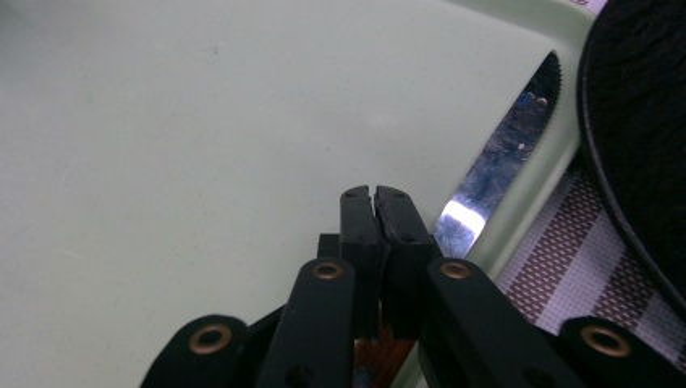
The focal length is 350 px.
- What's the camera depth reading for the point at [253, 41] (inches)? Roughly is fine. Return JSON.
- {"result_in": 7}
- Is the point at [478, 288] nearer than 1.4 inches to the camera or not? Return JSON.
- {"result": false}
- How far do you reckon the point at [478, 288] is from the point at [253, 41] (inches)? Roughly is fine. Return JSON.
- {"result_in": 7}
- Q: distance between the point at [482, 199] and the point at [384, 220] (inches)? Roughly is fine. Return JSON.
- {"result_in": 2}
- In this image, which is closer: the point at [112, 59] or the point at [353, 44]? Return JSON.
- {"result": "point at [353, 44]"}
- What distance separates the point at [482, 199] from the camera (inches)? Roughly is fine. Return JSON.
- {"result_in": 5}
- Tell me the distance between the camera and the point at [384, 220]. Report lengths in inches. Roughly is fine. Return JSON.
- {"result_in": 3}
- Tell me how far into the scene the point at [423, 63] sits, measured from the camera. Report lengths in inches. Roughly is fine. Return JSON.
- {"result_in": 6}
